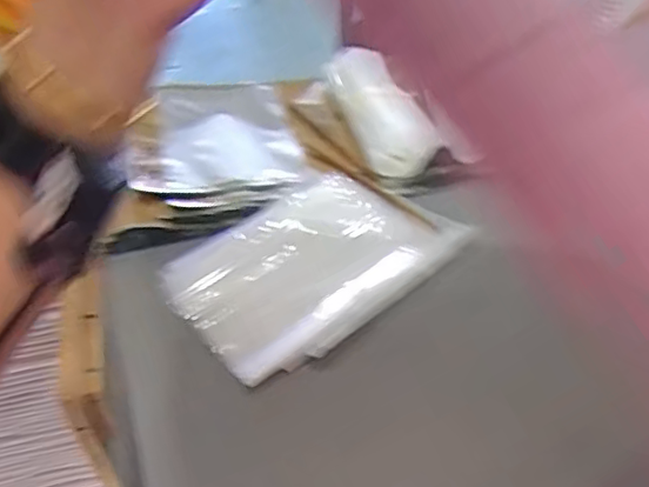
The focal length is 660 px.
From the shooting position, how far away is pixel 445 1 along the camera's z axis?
3.159ft

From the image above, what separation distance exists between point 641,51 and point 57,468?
5.399 feet

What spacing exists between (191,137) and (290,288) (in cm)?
30.6

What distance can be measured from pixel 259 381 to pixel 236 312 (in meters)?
0.078

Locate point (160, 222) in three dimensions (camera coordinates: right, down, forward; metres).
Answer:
(-0.182, -0.023, 0.735)

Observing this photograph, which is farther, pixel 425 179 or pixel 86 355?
pixel 425 179

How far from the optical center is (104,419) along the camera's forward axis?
62.1 cm

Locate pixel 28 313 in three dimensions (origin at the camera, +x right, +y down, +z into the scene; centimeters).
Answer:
(-14.7, 3.5, 32.6)

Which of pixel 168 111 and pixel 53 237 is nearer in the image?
pixel 53 237

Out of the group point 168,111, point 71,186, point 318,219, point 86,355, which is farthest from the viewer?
point 168,111

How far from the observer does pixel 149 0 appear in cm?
28.0

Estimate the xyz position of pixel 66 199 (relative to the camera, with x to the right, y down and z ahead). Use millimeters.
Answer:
(-110, -19, 283)

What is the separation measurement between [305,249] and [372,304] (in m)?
0.106

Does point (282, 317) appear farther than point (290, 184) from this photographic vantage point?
No

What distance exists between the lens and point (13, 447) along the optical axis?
80.3cm

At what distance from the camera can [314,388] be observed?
0.583 m

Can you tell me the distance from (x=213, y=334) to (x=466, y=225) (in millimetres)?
301

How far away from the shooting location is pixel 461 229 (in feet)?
2.374

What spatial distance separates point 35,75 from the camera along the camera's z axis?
286 millimetres

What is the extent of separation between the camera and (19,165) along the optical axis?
0.303 metres

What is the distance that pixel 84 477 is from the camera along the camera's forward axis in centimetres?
88.0

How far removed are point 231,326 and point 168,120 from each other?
0.370m

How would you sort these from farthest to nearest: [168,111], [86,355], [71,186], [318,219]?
[168,111], [318,219], [86,355], [71,186]
